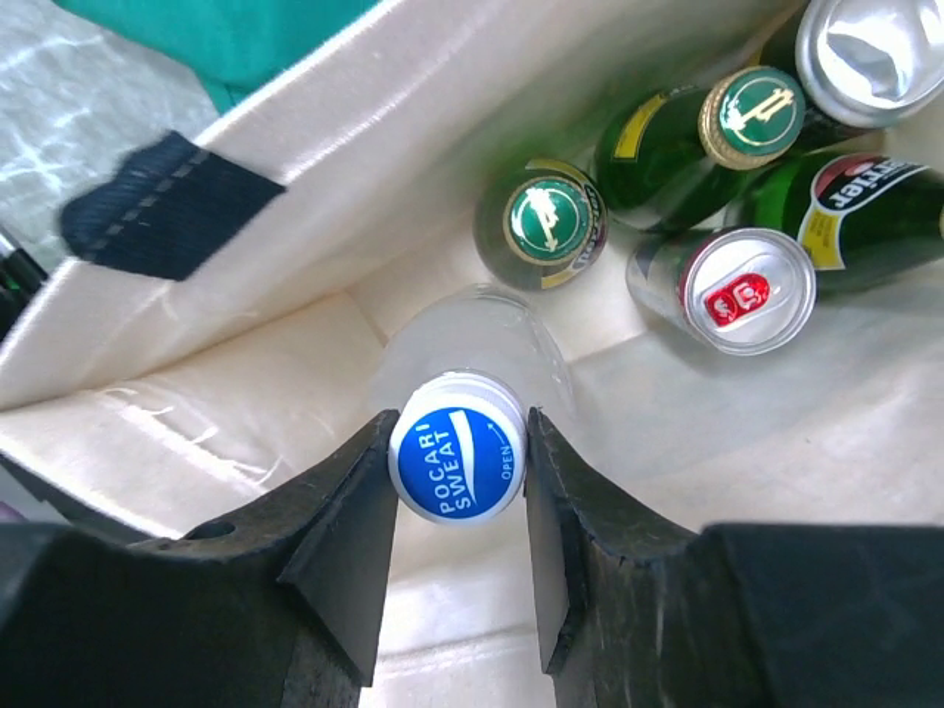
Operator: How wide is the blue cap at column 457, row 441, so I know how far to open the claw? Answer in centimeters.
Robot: 2.8 cm
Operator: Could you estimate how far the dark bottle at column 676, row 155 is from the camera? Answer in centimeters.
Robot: 22.1 cm
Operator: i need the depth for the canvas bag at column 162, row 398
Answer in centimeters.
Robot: 17.0 cm
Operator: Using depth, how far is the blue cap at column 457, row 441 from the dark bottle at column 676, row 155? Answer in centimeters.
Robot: 15.8 cm
